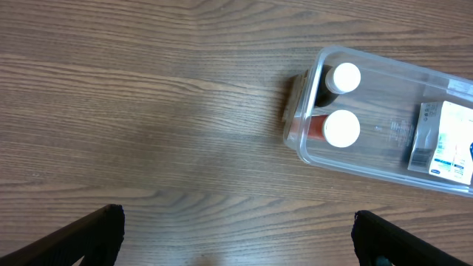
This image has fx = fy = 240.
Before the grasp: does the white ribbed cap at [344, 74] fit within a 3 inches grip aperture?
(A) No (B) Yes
B
